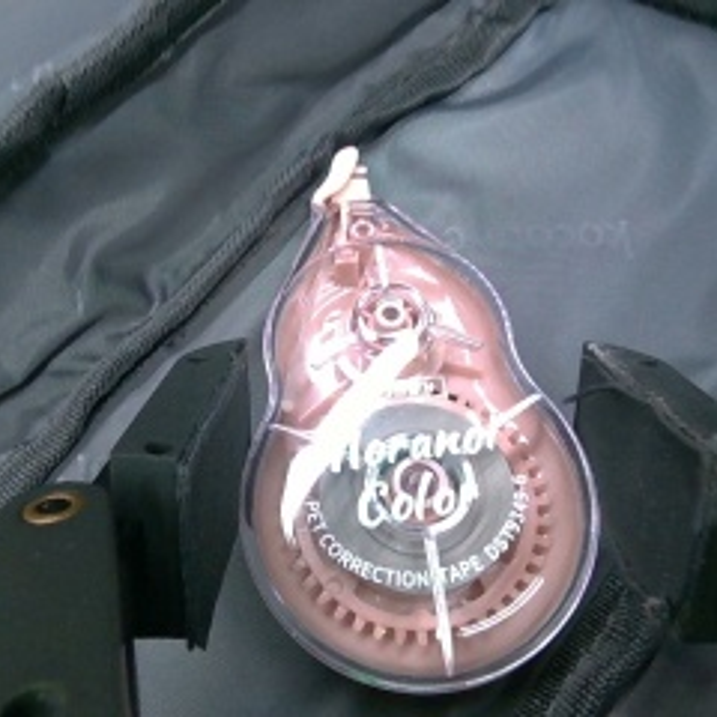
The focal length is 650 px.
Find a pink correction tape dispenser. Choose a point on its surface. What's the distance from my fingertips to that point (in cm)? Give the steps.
Where the fingertips would meet: pixel (414, 401), depth ≈ 11.4 cm
Pink correction tape dispenser: pixel (416, 515), depth ≈ 7.8 cm
Ahead = object depth − fingertip depth = 7.8 − 11.4 = -3.6 cm
Right of the fingertips ≈ -0.3 cm
Down from the fingertips ≈ 1.1 cm
Distance = √(ahead² + right² + down²) = √((-3.6)² + (-0.3)² + 1.1²) = 3.8 cm
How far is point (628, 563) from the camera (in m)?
0.084
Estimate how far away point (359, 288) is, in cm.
9.3
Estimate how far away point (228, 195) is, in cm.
13.3
